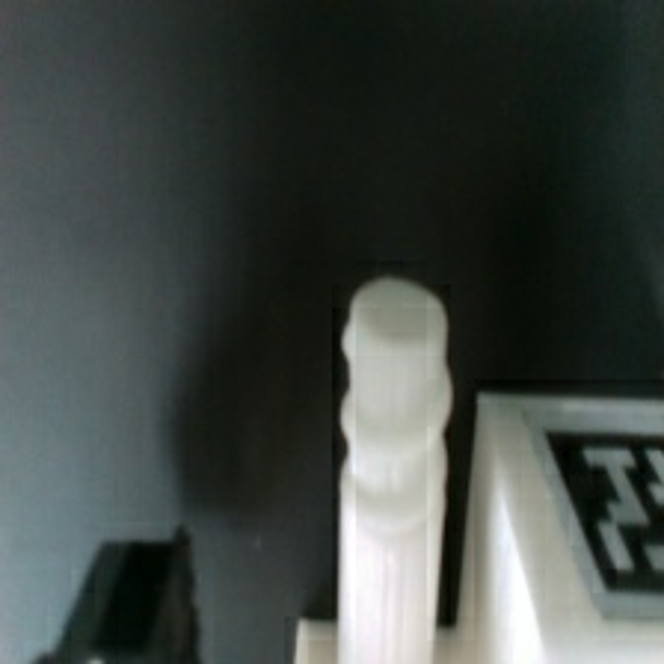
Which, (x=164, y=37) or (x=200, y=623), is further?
(x=200, y=623)

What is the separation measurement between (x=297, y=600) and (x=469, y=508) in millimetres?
35

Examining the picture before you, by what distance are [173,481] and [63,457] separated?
0.020 m

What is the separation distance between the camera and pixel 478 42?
0.222 feet

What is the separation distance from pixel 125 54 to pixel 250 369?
0.033m

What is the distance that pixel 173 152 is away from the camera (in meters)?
0.072

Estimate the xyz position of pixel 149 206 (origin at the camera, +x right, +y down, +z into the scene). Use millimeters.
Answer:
(-30, -11, 74)

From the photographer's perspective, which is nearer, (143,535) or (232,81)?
(232,81)

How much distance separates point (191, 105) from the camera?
0.070 meters

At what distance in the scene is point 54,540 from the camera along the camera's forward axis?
0.091 meters

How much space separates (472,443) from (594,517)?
0.022 metres

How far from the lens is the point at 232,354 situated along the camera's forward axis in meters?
0.080

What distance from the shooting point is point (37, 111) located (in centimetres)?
7.1

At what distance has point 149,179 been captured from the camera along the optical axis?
7.3 centimetres

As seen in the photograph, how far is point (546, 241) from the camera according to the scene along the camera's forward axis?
7.5 cm

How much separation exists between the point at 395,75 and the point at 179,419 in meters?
0.050

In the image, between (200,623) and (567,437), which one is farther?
(200,623)

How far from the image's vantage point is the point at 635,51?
2.66 inches

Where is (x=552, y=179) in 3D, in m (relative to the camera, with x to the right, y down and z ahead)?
(0.033, -0.013, 0.072)

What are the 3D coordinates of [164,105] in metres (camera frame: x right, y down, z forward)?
(-0.026, -0.019, 0.071)
